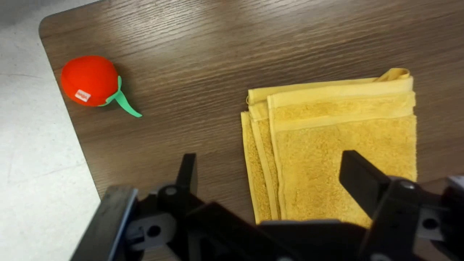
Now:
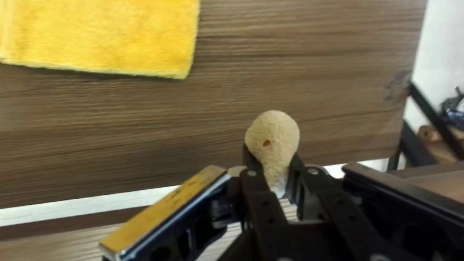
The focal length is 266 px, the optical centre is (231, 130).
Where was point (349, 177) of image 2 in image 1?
on the gripper
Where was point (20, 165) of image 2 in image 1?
out of view
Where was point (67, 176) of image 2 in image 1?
out of view
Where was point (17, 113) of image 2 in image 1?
out of view
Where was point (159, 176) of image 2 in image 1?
out of view
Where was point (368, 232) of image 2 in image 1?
on the gripper
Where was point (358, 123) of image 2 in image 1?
out of view
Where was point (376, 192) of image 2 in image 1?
on the gripper
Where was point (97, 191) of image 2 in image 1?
out of view
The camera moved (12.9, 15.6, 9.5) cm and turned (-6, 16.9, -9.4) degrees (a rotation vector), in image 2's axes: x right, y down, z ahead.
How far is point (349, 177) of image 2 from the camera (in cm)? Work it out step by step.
In image 1: it moves with the camera, so can't triangulate
Depth ≈ 13.0 cm
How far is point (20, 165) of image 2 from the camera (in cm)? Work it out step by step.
In image 1: out of view, so can't triangulate
Depth ≈ 26.5 cm
